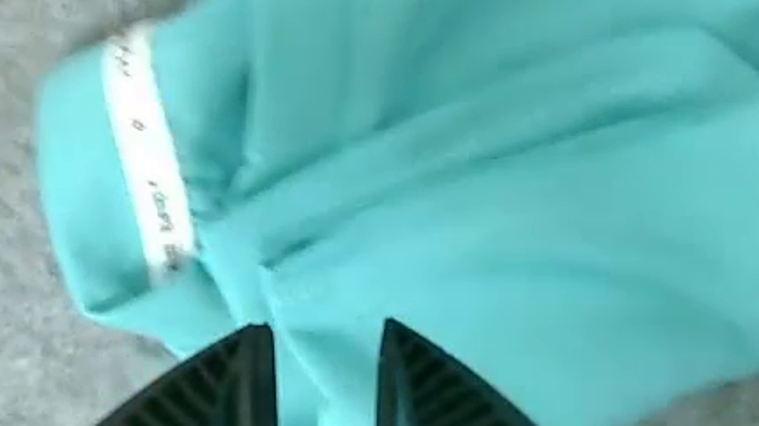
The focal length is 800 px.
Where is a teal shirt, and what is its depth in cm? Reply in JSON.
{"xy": [558, 145], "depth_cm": 16.2}
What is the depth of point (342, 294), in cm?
16.9
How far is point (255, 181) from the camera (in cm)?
16.9
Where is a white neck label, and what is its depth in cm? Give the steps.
Location: (153, 163)
Edges: (122, 36), (172, 273)
Size in pixels = sqrt((172 - 122)^2 + (273 - 36)^2) = 242 px
Real size: about 5.1 cm
Distance from the camera = focal length * real size / size in pixels = 800 * 5.1 / 242 = 16.9 cm
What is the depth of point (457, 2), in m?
0.16
